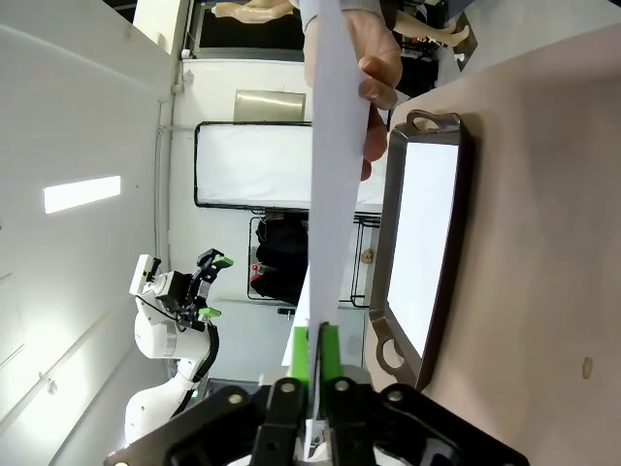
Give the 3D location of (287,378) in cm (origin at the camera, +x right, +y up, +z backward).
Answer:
(-0.7, -4.2, -10.4)

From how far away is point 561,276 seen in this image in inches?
8.60

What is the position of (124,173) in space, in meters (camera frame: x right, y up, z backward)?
(-1.812, 0.687, -3.010)

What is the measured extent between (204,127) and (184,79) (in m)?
0.758

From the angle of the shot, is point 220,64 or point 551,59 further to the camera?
point 220,64

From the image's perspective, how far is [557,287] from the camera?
0.222 m

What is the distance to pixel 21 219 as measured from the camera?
1.607 metres

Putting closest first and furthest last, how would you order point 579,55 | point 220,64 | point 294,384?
1. point 294,384
2. point 579,55
3. point 220,64

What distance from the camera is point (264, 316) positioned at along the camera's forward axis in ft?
15.035

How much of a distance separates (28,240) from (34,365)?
818 mm

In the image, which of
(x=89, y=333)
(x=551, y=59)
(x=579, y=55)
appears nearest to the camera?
(x=579, y=55)

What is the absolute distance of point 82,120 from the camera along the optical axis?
7.128 feet

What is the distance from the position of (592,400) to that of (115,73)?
338.8cm

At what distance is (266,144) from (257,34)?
4.968 feet

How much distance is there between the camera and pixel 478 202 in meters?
0.353

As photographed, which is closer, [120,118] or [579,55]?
[579,55]

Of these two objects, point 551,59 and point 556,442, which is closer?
point 556,442

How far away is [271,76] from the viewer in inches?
153.65

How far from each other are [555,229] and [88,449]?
3.307m

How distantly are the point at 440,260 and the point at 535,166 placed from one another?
0.206 m

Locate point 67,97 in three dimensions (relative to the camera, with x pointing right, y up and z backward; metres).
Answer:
(-1.738, 1.045, -1.896)

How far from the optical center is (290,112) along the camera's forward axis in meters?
3.981

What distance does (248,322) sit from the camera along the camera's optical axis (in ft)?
15.088
